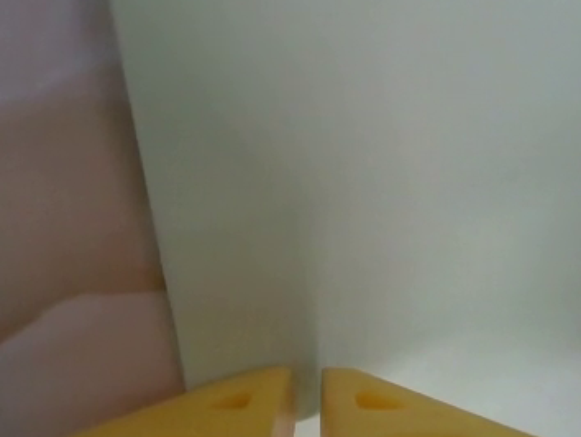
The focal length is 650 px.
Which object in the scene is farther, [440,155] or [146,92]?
[440,155]

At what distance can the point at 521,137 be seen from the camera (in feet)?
0.312

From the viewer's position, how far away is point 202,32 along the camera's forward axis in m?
0.067

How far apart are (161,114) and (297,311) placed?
0.114ft

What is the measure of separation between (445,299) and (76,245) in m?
0.058

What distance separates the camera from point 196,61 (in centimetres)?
6.8

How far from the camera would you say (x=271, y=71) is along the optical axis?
2.86 inches

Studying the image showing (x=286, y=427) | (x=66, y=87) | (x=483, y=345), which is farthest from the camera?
(x=483, y=345)

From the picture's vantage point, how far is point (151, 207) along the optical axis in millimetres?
74

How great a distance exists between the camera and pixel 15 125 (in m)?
0.063

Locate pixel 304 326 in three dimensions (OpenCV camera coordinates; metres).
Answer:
(0.002, 0.015, 0.091)

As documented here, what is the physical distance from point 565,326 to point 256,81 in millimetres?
81

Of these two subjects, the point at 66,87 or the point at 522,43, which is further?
the point at 522,43

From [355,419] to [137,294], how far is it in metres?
0.029

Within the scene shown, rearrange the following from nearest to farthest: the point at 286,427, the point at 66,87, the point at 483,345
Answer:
the point at 66,87 < the point at 286,427 < the point at 483,345

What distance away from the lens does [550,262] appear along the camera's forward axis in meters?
0.111

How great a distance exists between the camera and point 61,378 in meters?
0.078

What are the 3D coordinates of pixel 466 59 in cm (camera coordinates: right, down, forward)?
(2.4, -2.1, 8.4)

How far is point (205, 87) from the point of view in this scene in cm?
7.0

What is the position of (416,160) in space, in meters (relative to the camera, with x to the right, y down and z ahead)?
(0.017, -0.008, 0.088)

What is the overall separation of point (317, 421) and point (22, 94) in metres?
0.065

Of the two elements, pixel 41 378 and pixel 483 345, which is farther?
pixel 483 345
